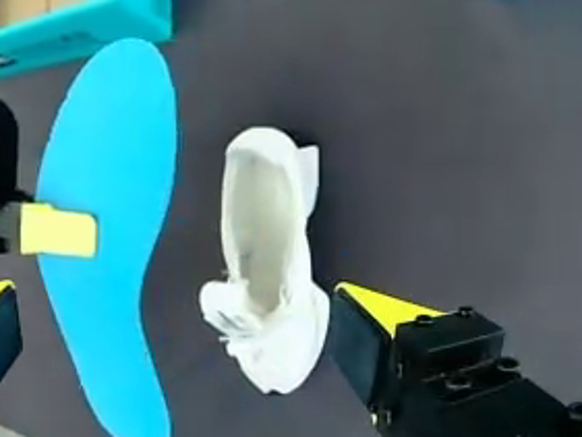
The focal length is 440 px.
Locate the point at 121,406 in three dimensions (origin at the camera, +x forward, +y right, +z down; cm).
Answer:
(24.1, -9.6, 12.2)

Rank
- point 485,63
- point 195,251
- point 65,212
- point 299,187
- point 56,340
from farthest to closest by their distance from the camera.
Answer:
1. point 56,340
2. point 195,251
3. point 485,63
4. point 299,187
5. point 65,212

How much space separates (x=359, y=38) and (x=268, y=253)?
0.854 feet

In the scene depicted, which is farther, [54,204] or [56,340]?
[56,340]

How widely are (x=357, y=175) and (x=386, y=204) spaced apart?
46 mm

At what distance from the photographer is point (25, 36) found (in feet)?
1.357

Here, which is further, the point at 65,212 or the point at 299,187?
the point at 299,187

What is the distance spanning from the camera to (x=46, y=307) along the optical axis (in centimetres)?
57.6

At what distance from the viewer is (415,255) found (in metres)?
0.477

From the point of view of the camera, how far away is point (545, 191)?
0.444 metres

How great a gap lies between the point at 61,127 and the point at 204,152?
0.295 metres

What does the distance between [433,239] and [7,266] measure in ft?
2.015

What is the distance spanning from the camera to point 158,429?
0.242m

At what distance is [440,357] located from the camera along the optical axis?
0.079 metres

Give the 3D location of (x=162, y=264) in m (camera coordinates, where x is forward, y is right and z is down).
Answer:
(0.533, -0.158, 0.060)

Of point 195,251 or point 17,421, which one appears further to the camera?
point 17,421

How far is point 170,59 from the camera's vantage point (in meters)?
0.508

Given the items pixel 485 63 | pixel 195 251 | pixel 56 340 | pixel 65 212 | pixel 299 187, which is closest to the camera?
pixel 65 212

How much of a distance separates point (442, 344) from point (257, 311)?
1.117ft

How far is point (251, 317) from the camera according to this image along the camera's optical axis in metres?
0.391

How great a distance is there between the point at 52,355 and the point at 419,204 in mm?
557

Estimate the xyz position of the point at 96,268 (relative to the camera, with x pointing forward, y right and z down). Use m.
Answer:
(0.209, -0.098, 0.028)

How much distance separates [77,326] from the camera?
0.225 metres
